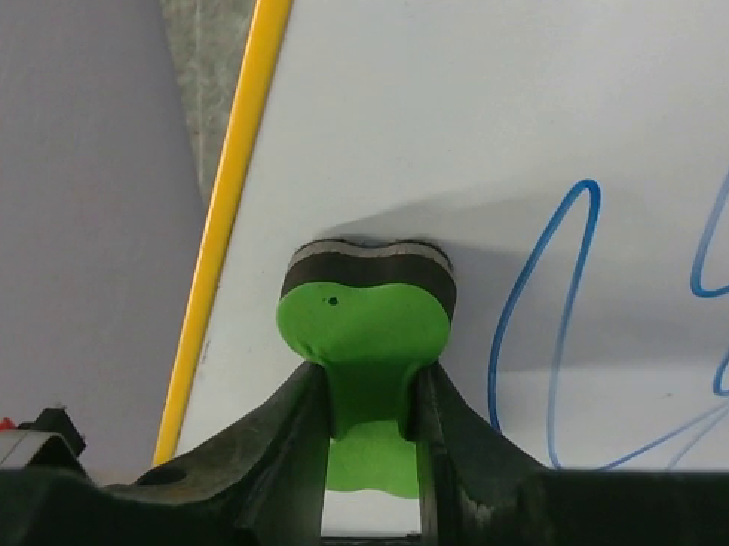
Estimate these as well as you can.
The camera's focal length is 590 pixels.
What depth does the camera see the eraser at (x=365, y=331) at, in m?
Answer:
Approximately 0.12 m.
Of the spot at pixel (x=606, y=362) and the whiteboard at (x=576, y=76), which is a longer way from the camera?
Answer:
The spot at pixel (x=606, y=362).
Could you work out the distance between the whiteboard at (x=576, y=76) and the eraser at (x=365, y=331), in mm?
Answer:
Approximately 64 mm.
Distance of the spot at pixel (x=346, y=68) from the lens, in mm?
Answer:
Approximately 106 mm.
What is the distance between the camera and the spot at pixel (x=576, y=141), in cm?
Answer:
Approximately 10 cm.
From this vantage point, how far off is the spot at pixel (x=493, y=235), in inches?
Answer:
Approximately 5 in.
